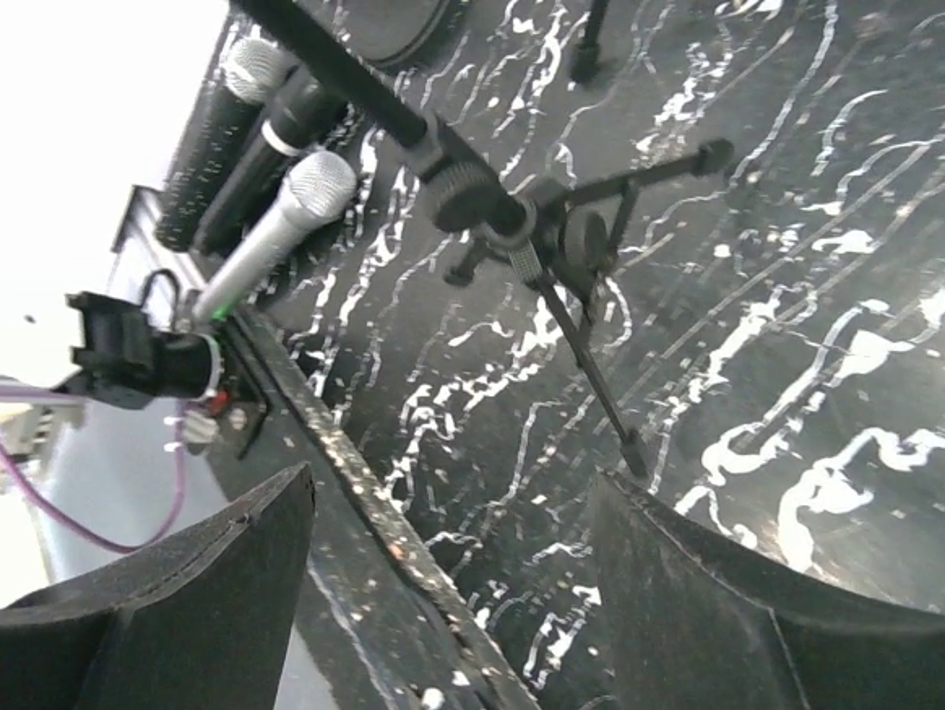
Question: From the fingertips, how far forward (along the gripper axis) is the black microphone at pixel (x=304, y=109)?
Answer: 0.408 m forward.

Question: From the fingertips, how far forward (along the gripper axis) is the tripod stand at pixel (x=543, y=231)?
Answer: 0.123 m forward.

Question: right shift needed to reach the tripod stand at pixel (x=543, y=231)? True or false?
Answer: True

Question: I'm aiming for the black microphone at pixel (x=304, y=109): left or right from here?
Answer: I'm going with left.

